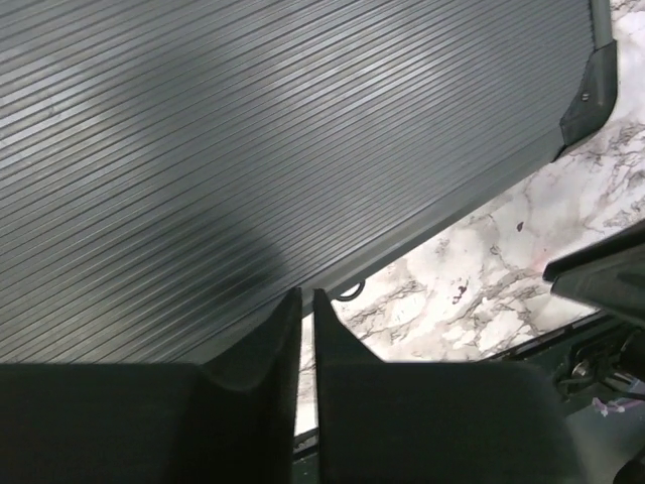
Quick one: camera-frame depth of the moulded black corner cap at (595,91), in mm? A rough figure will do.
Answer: Roughly 206 mm.
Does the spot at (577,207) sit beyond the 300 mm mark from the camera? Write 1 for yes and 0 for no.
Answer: 1
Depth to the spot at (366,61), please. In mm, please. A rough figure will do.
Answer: Roughly 156 mm.
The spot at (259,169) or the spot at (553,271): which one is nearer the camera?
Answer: The spot at (259,169).
